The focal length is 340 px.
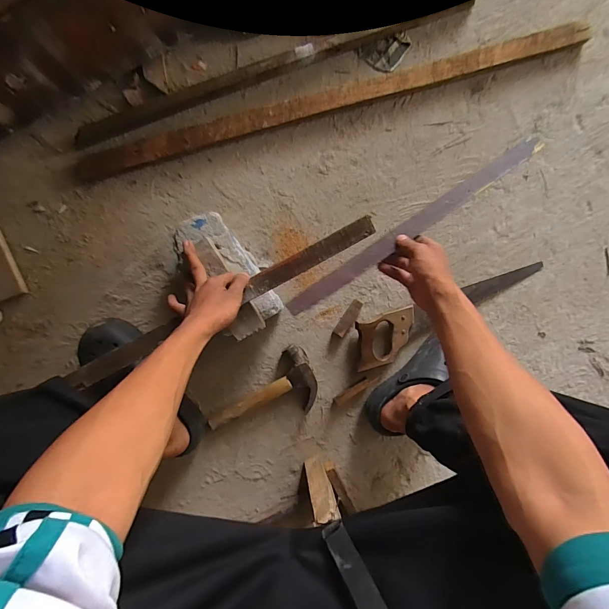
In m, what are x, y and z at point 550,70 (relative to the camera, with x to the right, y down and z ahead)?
(0.485, -0.462, 0.684)

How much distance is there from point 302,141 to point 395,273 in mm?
326

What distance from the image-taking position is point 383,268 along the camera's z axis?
1.775 ft

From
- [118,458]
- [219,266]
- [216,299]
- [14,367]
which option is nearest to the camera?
[118,458]

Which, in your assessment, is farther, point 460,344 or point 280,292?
point 280,292

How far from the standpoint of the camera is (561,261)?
69.3cm

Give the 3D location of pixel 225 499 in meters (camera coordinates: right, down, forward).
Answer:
(-0.154, 0.378, 0.659)

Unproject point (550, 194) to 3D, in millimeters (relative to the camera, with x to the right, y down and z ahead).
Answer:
(493, -221, 691)

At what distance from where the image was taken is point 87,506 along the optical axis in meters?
0.232

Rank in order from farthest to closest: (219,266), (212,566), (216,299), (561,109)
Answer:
(561,109), (219,266), (216,299), (212,566)

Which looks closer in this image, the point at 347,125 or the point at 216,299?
the point at 216,299

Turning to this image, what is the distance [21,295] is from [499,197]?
0.923 m

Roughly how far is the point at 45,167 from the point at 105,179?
0.360 feet

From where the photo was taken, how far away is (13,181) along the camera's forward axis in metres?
0.629

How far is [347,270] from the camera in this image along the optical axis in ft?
1.714

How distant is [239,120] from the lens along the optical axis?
625 mm

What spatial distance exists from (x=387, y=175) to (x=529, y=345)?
1.469 feet

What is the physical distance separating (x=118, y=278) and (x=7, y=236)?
204 mm

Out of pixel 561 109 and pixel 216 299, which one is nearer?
pixel 216 299

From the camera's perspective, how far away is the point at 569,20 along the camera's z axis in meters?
0.678

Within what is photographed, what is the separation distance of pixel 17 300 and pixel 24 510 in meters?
0.564

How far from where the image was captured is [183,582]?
12.66 inches

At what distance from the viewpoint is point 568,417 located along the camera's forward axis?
290 millimetres
